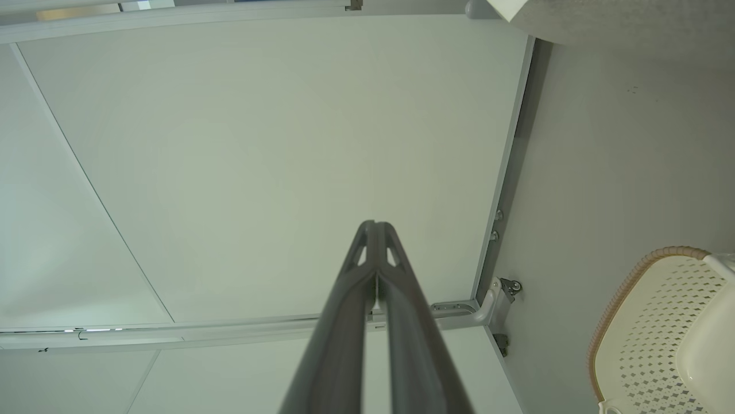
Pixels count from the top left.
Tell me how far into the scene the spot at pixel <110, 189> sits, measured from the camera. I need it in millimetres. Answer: The camera is 779 mm from the spot at pixel <110, 189>.
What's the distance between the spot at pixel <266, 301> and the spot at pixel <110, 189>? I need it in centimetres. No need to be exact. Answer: About 60 cm apart.
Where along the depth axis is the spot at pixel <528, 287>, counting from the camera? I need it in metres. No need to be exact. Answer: Its depth is about 0.84 m.
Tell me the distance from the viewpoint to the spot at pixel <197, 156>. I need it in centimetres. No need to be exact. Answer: It's roughly 75 cm from the lens.
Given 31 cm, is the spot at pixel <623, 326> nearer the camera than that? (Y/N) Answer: N.
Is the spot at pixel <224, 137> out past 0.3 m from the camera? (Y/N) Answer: Y.
